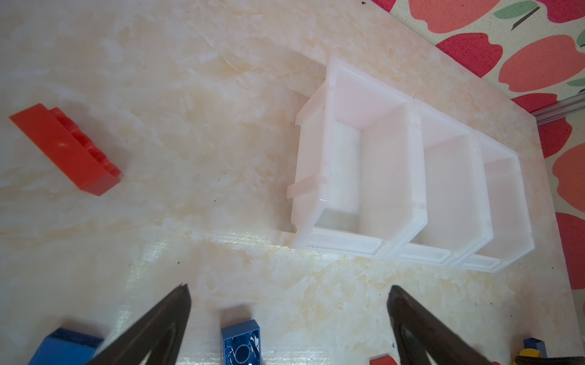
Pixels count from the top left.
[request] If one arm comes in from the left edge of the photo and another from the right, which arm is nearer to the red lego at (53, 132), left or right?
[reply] left
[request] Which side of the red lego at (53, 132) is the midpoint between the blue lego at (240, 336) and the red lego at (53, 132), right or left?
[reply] right
